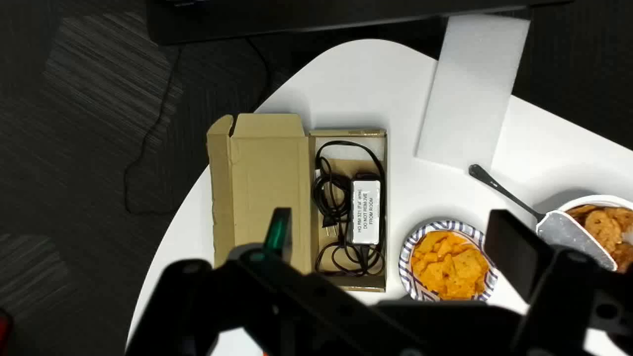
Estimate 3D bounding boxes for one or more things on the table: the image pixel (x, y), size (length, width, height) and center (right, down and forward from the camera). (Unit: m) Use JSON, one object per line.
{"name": "white foam sheet", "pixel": [479, 60], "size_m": [0.227, 0.114, 0.016], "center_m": [0.236, -0.130, 0.561]}

